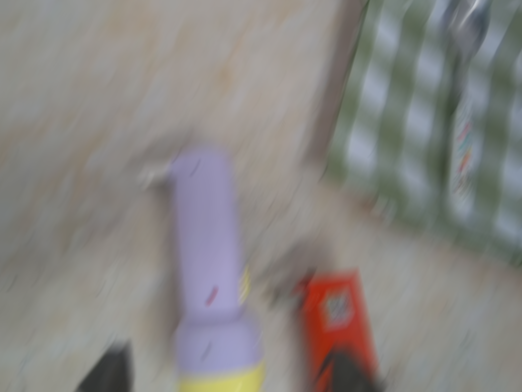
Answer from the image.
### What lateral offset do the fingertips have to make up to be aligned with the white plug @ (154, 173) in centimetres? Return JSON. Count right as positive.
{"right_cm": -3.7}

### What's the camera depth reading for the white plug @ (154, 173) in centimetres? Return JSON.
{"value_cm": 20.1}

